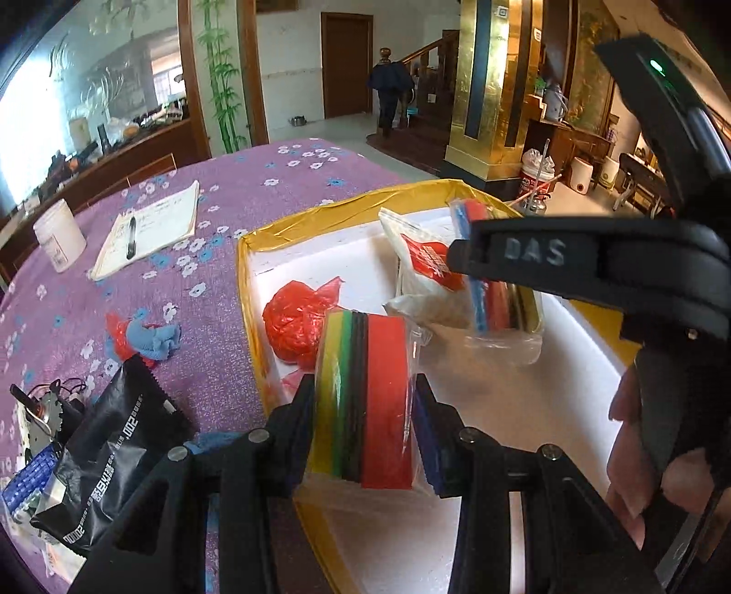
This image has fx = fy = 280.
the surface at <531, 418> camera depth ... 0.143 m.
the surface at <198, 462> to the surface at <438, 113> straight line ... 3.459 m.
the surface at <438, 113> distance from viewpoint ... 2.543 m.
